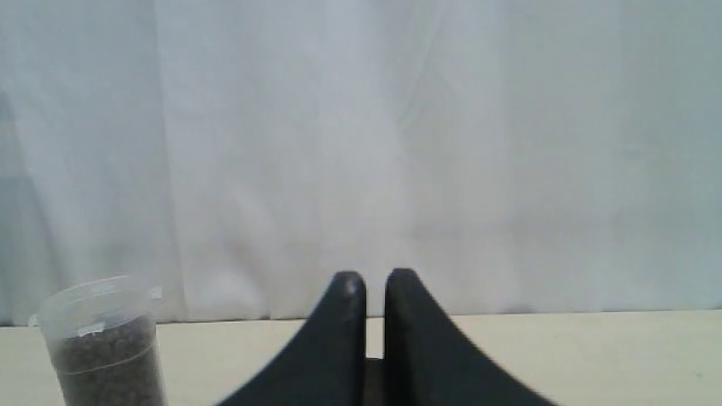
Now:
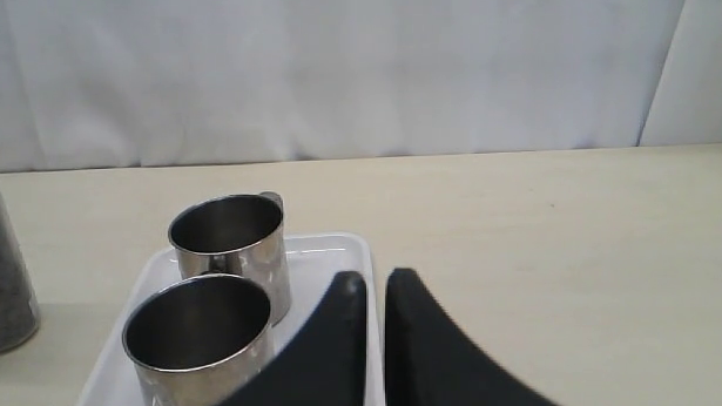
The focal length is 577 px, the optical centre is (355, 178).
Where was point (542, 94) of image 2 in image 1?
[673, 251]
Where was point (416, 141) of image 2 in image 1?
[538, 298]
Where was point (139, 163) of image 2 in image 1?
[268, 316]
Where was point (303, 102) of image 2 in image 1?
[422, 259]
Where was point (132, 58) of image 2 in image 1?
[269, 220]
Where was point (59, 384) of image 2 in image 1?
out of view
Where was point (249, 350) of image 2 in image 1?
out of view
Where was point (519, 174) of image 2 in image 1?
[656, 337]
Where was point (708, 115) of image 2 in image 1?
out of view
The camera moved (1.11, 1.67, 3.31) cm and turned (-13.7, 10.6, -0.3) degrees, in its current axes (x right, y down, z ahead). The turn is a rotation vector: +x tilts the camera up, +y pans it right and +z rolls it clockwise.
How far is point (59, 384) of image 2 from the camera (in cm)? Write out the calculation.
Match in image 1: out of view, so can't triangulate
Depth ≈ 40.4 cm
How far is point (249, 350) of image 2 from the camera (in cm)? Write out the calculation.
Match in image 1: out of view, so can't triangulate
Depth ≈ 31.3 cm
